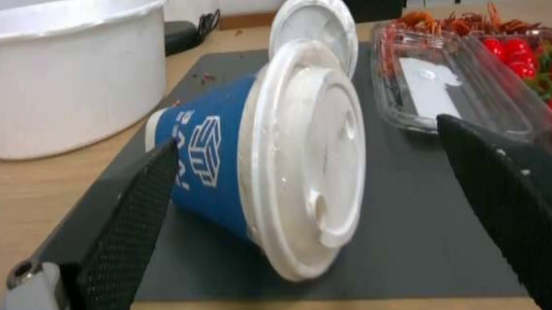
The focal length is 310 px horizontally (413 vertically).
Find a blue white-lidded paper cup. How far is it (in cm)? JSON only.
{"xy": [272, 143], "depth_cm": 12.9}
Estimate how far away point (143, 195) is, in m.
0.090
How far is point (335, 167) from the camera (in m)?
0.154
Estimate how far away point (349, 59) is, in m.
0.296
